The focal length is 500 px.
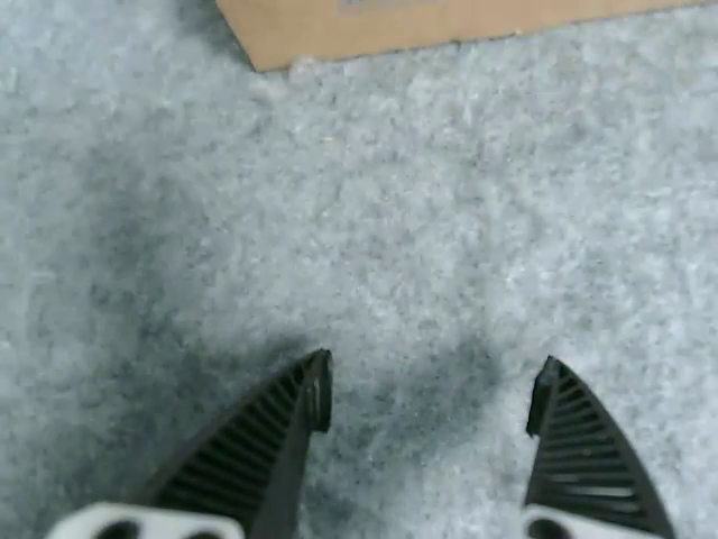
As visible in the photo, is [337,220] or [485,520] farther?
[337,220]

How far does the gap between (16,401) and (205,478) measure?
0.334 ft

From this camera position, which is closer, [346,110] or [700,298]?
[700,298]

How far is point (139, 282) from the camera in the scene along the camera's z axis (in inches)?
5.99

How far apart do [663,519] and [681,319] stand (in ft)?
0.23

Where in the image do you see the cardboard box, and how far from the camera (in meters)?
[426,27], 0.151 meters

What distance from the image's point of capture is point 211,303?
148 mm

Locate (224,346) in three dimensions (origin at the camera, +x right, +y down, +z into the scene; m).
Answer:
(-0.042, 0.022, 0.144)

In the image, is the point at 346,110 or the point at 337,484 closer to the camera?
the point at 337,484

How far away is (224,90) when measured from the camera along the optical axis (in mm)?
163

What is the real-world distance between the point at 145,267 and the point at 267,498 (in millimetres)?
95

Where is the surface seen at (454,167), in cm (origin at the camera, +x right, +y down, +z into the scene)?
(2.4, -3.0, 14.7)

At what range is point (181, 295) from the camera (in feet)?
0.49

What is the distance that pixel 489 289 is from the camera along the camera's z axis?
0.14 metres

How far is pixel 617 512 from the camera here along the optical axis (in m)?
0.08

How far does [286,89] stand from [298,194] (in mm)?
36

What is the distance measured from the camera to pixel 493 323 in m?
0.14

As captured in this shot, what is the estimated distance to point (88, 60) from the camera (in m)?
0.17
